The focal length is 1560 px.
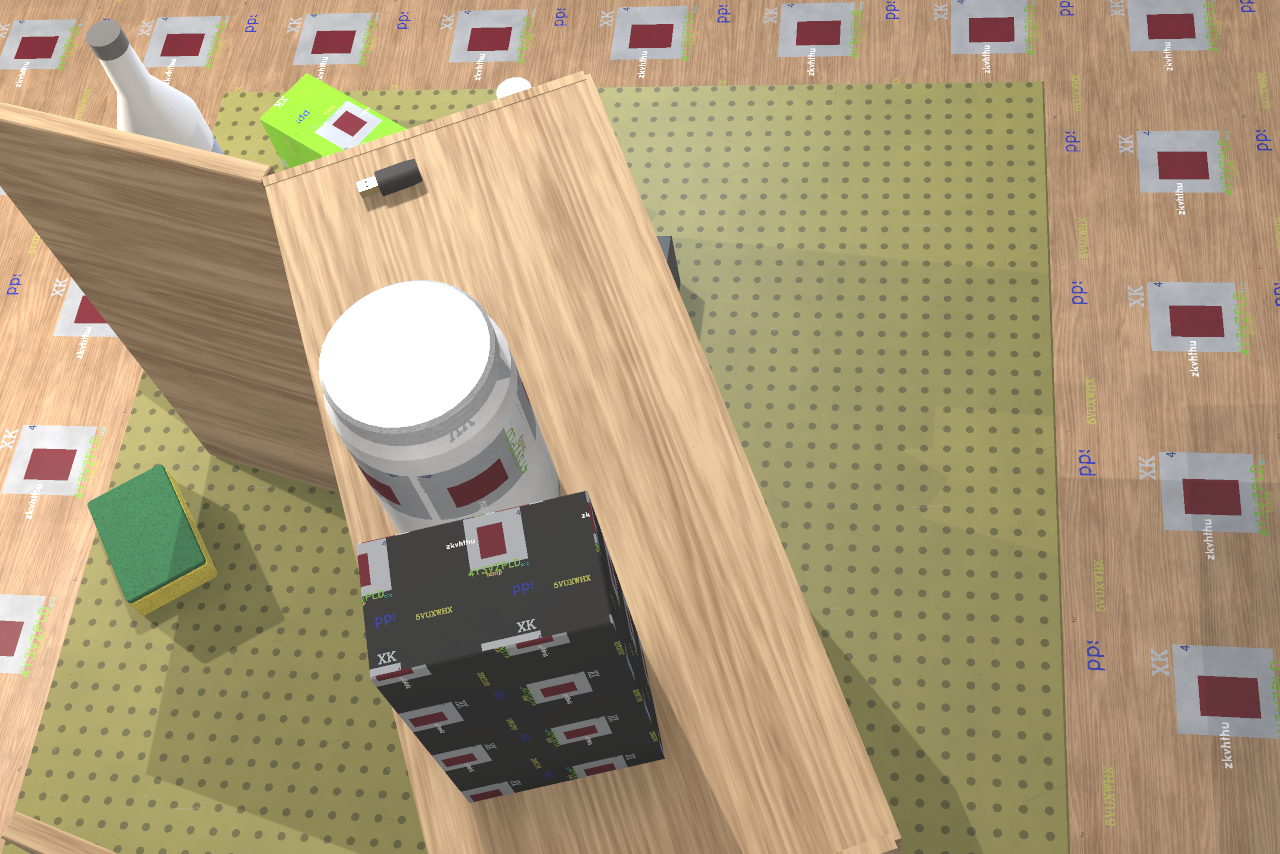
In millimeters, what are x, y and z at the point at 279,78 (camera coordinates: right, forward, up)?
(-615, 2658, 595)

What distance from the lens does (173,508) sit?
4.526 feet

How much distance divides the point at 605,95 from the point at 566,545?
1.055 metres

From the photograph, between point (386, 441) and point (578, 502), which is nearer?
point (578, 502)

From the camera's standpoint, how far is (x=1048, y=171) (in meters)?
2.354

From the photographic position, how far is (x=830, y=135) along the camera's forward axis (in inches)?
60.26

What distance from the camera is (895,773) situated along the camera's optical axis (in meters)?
1.214

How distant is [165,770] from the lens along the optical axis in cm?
129.6

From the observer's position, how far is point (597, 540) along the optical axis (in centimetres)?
61.6

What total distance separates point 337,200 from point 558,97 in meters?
0.148

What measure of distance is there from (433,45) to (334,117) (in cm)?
117.4

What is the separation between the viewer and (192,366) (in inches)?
49.67

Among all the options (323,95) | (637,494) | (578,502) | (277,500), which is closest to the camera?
(578,502)

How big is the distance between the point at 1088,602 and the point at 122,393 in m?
1.444

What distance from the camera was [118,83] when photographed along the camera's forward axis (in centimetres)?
133.4

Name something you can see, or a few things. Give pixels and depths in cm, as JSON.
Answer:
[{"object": "box", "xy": [510, 647], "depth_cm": 59.5}, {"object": "plug", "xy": [391, 179], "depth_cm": 92.3}]

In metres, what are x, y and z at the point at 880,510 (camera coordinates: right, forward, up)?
(0.205, 1.326, -0.071)

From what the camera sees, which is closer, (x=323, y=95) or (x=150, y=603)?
(x=150, y=603)
